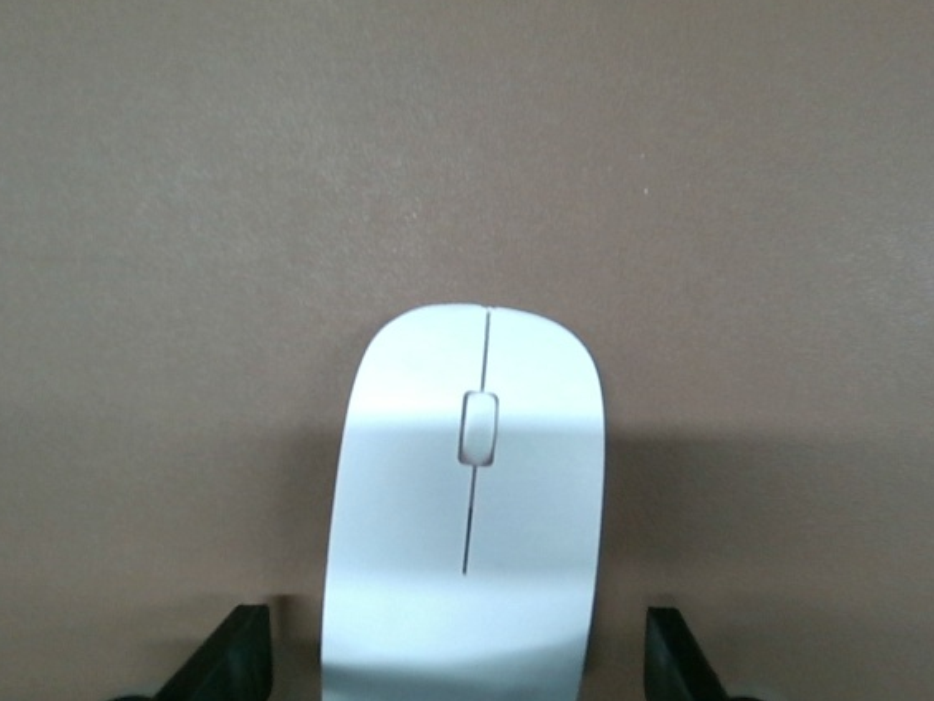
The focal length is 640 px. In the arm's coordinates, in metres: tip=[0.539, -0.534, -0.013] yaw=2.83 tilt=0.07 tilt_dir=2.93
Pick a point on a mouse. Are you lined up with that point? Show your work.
Mouse: at (465, 531)
Spot straight below the gripper: (459, 623)
Error right in the image: about 0.003 m
Error up in the image: about 0.031 m
Image right, in the arm's axes = (cos(yaw), sin(yaw)) = (cos(2.83), sin(2.83)) = (-0.952, 0.307)
Image up, in the arm's axes = (-sin(yaw), cos(yaw)) = (-0.307, -0.952)
Move = error right * image right + error up * image up = 0.003 * (-0.952, 0.307) + 0.031 * (-0.307, -0.952) = (-0.012, -0.029) m
Goal = tip + move = (0.539, -0.534) + (-0.012, -0.029) = (0.527, -0.563) m
Distance to move = sqrt((-0.012)^2 + (-0.029)^2) = 0.031 m
Lined up (within 0.02 m)? 0.031 >= 0.02, so no
